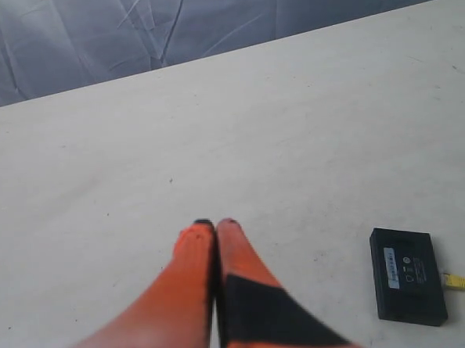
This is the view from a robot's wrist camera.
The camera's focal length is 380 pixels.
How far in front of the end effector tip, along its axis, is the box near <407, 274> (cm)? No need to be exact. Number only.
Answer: 20
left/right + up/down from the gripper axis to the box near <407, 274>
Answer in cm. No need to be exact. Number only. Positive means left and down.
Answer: -18, 17
